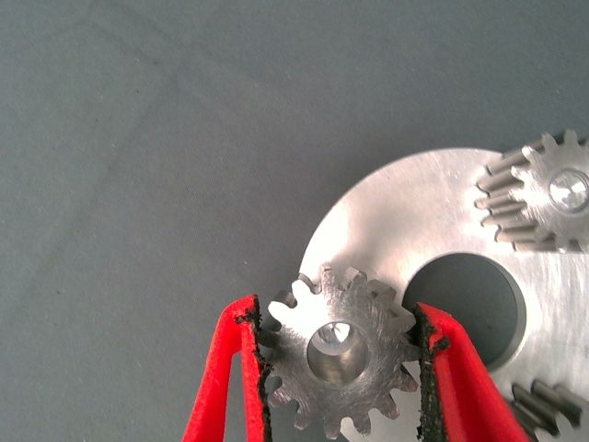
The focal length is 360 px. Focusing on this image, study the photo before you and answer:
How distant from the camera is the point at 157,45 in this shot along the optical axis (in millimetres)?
164

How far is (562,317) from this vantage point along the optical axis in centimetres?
14.1

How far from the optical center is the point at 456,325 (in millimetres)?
81

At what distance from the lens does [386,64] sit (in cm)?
15.9

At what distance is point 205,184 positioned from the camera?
158 millimetres

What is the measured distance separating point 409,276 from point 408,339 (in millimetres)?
61

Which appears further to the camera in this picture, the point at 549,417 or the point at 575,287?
the point at 575,287

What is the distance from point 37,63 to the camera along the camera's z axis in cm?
16.7

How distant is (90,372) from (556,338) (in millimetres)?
195

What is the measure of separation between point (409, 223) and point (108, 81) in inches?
5.90

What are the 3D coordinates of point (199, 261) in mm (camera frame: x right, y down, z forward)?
(-44, 16, 156)

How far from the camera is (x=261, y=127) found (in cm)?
15.9

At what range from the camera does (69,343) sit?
15.6cm

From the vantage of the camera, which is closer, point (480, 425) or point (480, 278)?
point (480, 425)

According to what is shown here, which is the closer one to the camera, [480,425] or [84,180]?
[480,425]

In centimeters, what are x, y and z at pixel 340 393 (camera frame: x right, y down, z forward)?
(1.0, 4.1, 8.6)

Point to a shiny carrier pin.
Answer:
(340, 334)
